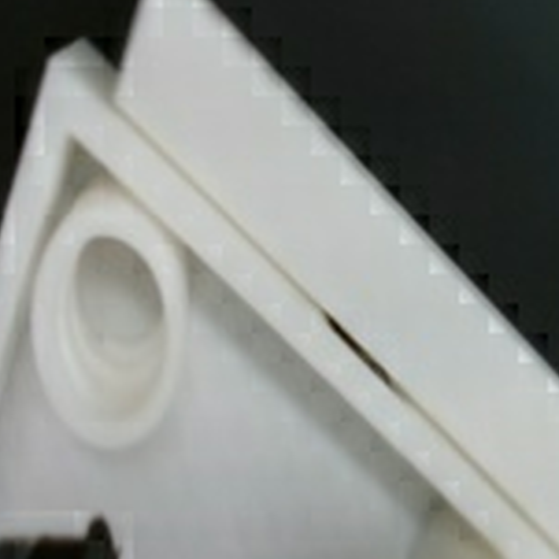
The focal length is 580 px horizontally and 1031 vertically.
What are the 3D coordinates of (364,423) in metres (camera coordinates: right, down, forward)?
(0.026, 0.024, 0.174)

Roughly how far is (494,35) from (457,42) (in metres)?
0.011

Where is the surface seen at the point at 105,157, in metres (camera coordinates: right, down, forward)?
(-0.038, -0.015, 0.132)

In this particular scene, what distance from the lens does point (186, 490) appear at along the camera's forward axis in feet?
0.565

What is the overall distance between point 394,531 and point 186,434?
0.066 metres

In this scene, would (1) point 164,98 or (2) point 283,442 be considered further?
(2) point 283,442

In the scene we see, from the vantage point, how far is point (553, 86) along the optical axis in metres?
0.167

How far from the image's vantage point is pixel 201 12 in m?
0.129

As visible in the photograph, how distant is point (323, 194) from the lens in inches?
5.41

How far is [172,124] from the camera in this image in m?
0.133

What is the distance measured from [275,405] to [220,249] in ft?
0.139

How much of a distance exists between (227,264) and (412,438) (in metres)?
0.053

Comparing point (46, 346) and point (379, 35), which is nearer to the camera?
point (46, 346)

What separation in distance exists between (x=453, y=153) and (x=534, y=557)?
67mm

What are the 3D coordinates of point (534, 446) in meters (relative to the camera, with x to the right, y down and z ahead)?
(0.068, 0.025, 0.152)

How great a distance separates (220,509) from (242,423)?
0.016 meters

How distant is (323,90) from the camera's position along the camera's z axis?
16.1 cm

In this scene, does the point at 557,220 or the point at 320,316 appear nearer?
the point at 320,316

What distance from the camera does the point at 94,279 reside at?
0.157 m

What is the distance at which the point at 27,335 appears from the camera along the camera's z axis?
0.160 m

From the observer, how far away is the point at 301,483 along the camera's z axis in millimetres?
175
